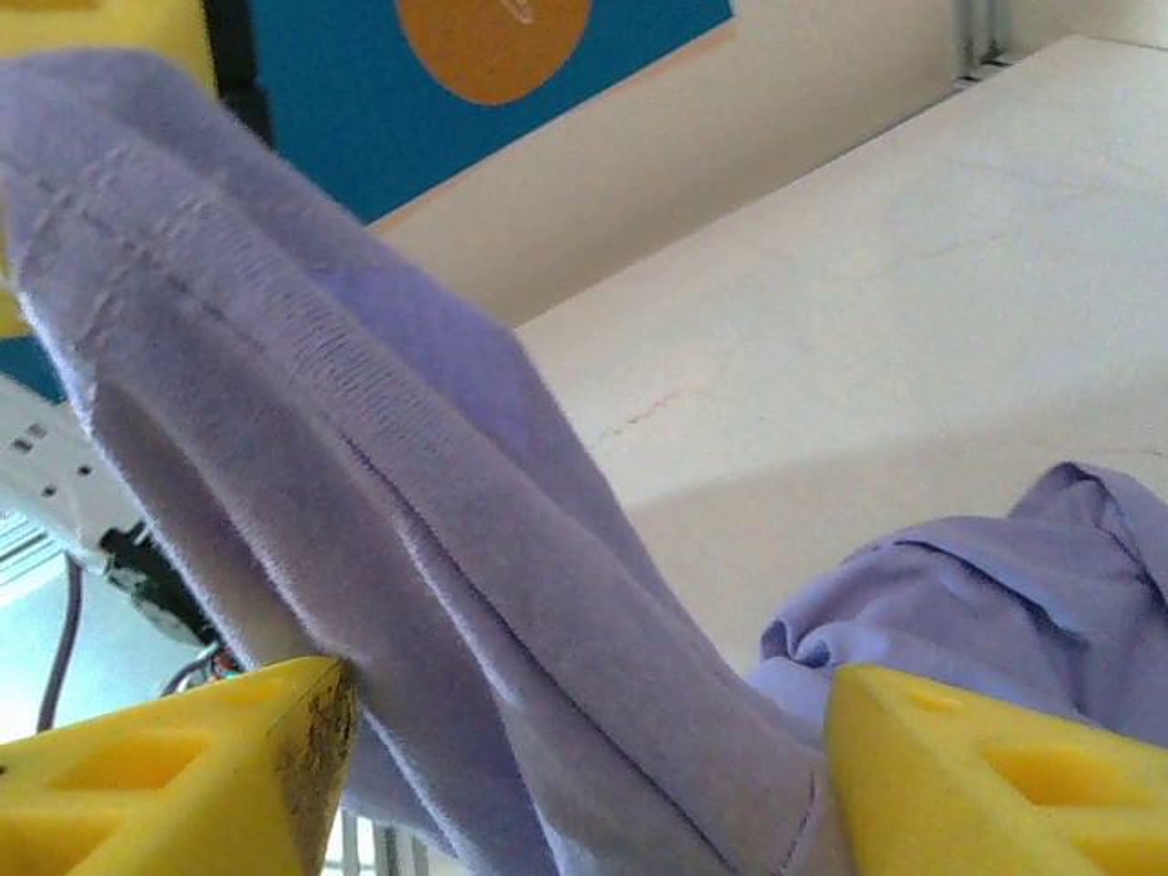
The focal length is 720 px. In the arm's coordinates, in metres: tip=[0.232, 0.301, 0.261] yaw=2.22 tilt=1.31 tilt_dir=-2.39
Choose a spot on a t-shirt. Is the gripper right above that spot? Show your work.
T-shirt: at (365, 457)
Where the gripper would land: (590, 694)
Error right in the picture ≈ -0.007 m
Error up in the picture ≈ 0.004 m
Picture right, in the arm's axes = (cos(yaw), sin(yaw)) = (cos(2.22), sin(2.22)) = (-0.605, 0.797)
Picture up, in the arm's axes = (-sin(yaw), cos(yaw)) = (-0.797, -0.605)
Move = error right × picture right + error up × picture up = -0.007 × (-0.605, 0.797) + 0.004 × (-0.797, -0.605) = (0.001, -0.008) m
Target = tip + move = (0.232, 0.301) + (0.001, -0.008) = (0.233, 0.293) m
Distance to move = √(0.001² + (-0.008)²) = 0.008 m
Lined up (within 0.02 m)? 0.008 < 0.02, so yes
